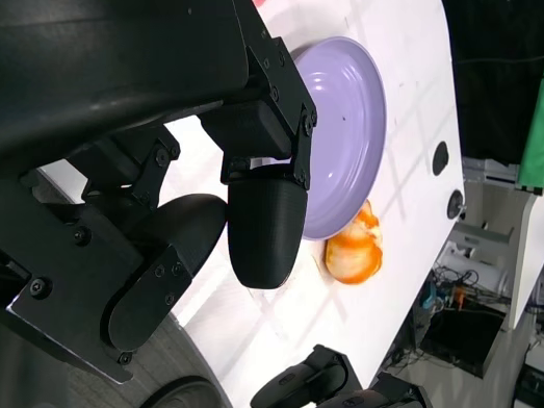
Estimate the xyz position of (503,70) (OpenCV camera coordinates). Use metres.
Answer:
(0.490, -0.283, 0.882)

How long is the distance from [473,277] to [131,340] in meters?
3.00

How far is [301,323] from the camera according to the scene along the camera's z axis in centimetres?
49.0

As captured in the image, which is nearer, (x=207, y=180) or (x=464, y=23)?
(x=207, y=180)

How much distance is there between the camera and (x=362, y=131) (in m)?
0.47

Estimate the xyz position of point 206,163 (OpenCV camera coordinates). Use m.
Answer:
(-0.052, -0.032, 0.324)

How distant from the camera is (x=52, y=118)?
6.2 centimetres

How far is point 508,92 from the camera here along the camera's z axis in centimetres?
91.1

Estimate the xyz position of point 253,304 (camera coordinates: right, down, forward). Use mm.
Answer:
(-19, 100, 413)

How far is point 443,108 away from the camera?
666 mm

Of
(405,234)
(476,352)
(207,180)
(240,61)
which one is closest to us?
(240,61)

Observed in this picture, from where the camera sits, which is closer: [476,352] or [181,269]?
[181,269]

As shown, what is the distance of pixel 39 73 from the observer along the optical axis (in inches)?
2.36

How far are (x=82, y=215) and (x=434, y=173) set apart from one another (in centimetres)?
68.6

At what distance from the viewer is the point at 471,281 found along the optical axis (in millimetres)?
2728

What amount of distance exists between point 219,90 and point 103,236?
1.64 inches

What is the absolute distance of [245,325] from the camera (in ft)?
1.35

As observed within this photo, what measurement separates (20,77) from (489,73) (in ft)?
3.34

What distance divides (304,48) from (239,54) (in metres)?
0.31

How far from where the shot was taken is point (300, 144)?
0.451 feet

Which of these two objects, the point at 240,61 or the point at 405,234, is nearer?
the point at 240,61

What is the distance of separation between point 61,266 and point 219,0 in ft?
0.22

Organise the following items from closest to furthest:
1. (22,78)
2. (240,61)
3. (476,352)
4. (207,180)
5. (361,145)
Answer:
1. (22,78)
2. (240,61)
3. (207,180)
4. (361,145)
5. (476,352)
